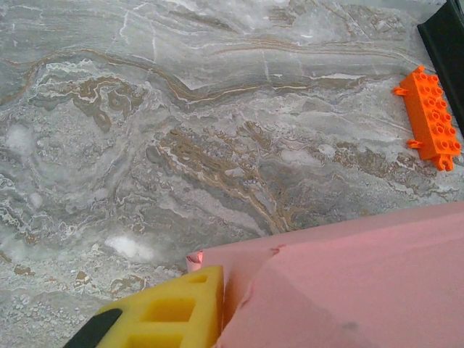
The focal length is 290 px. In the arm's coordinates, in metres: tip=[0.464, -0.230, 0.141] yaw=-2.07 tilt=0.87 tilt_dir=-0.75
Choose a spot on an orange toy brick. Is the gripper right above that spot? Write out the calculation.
Orange toy brick: pixel (437, 145)
Where the gripper would land: (193, 287)
Gap right in the picture ≈ 0.230 m
Gap up in the picture ≈ 0.129 m
Picture right, in the arm's axes = (cos(yaw), sin(yaw)) = (cos(-2.07), sin(-2.07)) = (-0.479, -0.878)
Picture up, in the arm's axes = (-sin(yaw), cos(yaw)) = (0.878, -0.479)
Move = gap right × picture right + gap up × picture up = 0.230 × (-0.479, -0.878) + 0.129 × (0.878, -0.479) = (0.003, -0.264) m
Target = tip + move = (0.464, -0.230) + (0.003, -0.264) = (0.467, -0.494) m
Length of the move = √(0.003² + (-0.264)²) = 0.264 m
Lined up (within 0.02 m)? 0.264 ≥ 0.02, so no
